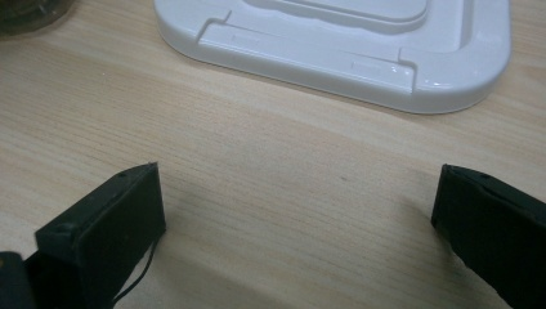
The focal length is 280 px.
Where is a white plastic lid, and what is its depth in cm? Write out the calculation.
Pixel: (408, 54)
Opposite edges: (188, 56), (509, 56)
Apparent span = 509 - 188 = 321 px
Actual span: about 13.9 cm
Distance from the camera = focal length * actual span / apparent span = 280 * 13.9 / 321 = 12.1 cm
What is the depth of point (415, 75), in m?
0.112
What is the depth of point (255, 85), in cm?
12.4
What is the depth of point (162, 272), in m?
0.089
